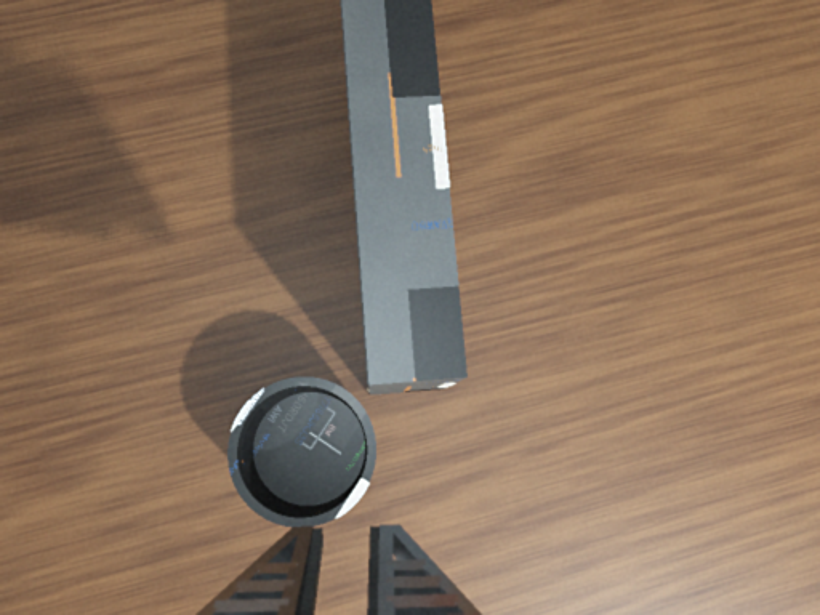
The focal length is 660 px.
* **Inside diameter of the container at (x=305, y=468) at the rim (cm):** 4 centimeters
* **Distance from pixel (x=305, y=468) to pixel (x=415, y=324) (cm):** 9 centimeters
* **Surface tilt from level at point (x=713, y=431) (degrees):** 0 degrees
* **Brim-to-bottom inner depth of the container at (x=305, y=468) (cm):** 3 centimeters
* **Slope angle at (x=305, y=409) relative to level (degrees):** 0 degrees
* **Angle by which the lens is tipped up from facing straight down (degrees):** 10 degrees
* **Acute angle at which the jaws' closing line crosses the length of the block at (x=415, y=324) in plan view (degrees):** 86 degrees
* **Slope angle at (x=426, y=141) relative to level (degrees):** 0 degrees
